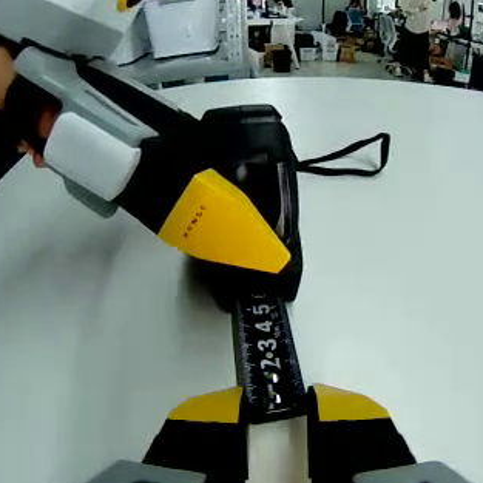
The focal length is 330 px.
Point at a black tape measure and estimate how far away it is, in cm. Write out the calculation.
Pixel: (267, 364)
Endpoints: (236, 364), (295, 350)
Apparent size = √((295 − 236)² + (364 − 350)²) = 61 px
Real size ≈ 2.4 cm
Distance = focal length × real size / apparent size = 330 × 2.4 / 61 = 13.0 cm
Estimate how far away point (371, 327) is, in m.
0.152
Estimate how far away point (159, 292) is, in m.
0.170
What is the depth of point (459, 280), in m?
0.173
